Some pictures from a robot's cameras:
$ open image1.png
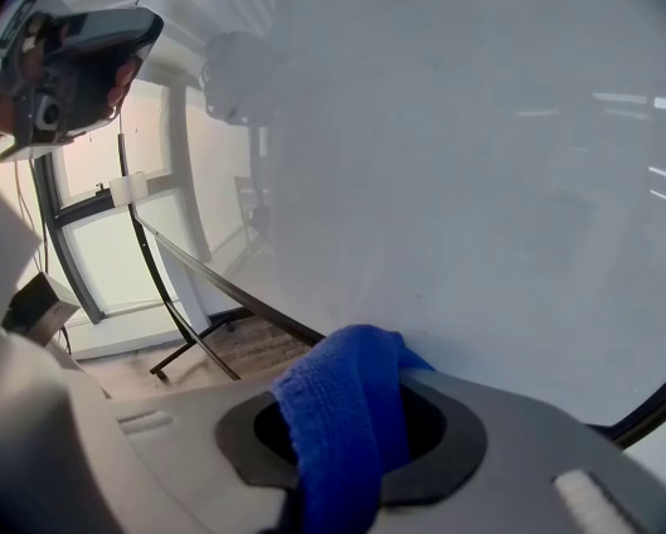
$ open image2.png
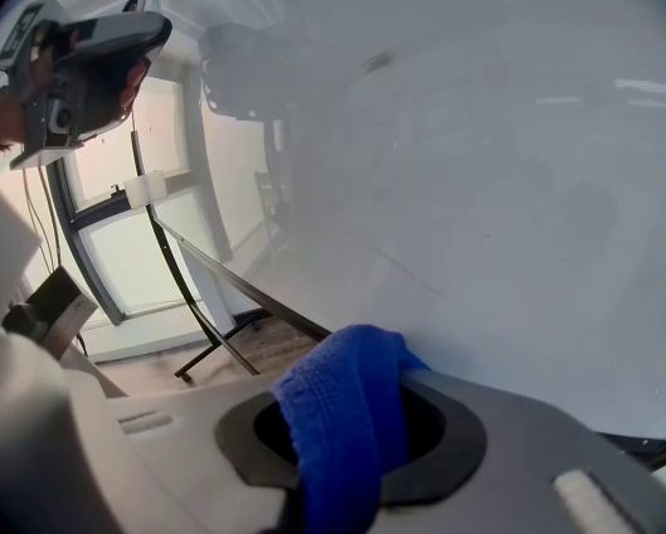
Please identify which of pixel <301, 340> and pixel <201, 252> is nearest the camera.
The nearer one is pixel <201, 252>.
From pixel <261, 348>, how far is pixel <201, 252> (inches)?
Around 37.1 inches.
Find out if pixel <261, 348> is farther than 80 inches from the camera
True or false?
false
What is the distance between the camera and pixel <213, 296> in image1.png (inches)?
It's 43.5 inches away.
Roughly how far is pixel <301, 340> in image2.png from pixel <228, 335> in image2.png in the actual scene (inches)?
The distance is about 17.0 inches.
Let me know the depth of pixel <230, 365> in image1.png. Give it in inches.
Depth: 37.3 inches.
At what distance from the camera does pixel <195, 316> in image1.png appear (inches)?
It's 42.2 inches away.
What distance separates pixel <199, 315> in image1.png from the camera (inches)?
Roughly 42.5 inches from the viewpoint.
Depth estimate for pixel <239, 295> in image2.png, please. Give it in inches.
Roughly 44.2 inches from the viewpoint.
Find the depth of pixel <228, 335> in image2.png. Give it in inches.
I'd say 40.2 inches.
